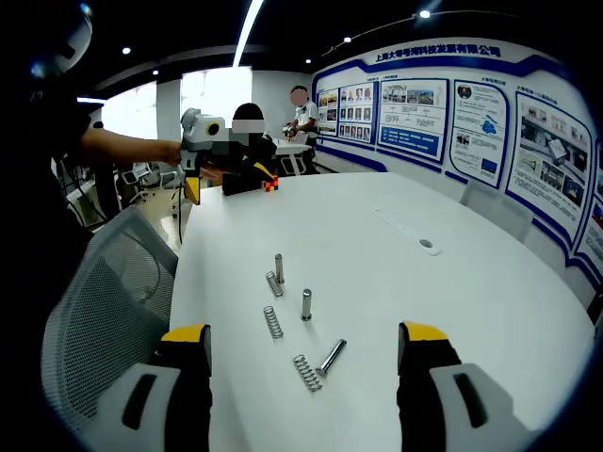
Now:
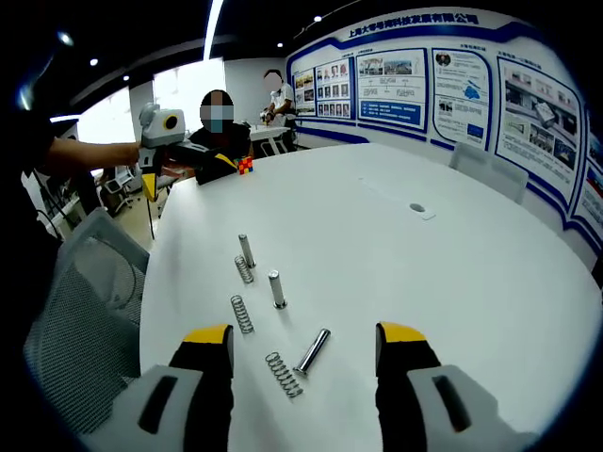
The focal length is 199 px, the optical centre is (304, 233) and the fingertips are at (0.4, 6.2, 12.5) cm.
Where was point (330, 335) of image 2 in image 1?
[346, 344]
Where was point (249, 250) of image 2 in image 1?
[281, 268]
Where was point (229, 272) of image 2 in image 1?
[259, 285]
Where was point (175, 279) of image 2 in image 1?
[203, 284]
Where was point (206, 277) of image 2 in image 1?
[237, 286]
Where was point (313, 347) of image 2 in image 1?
[332, 352]
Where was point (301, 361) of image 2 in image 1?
[322, 363]
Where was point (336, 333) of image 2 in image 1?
[351, 344]
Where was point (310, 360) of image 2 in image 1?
[329, 363]
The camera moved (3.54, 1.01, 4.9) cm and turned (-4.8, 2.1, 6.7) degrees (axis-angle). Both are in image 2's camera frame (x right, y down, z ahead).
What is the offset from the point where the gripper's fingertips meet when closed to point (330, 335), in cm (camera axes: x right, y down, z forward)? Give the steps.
Same point in image 1: (346, 344)
Lens distortion: too large to triangulate
Depth by eye ≈ 19.9 cm
Right of the camera ≈ 2.9 cm
Down from the camera ≈ 11.3 cm
Offset = (right, down, depth) − fingertips = (2.9, 11.3, 19.9) − (0.4, 6.2, 12.5) = (2.5, 5.1, 7.4) cm
Between the fingers? no
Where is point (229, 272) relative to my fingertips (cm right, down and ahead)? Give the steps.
Same point in image 1: (259, 285)
Lens distortion: too large to triangulate
Depth by eye ≈ 28.7 cm
Right of the camera ≈ -11.6 cm
Down from the camera ≈ 6.1 cm
Offset = (right, down, depth) − fingertips = (-11.6, 6.1, 28.7) − (0.4, 6.2, 12.5) = (-12.0, -0.1, 16.2) cm
Between the fingers? no
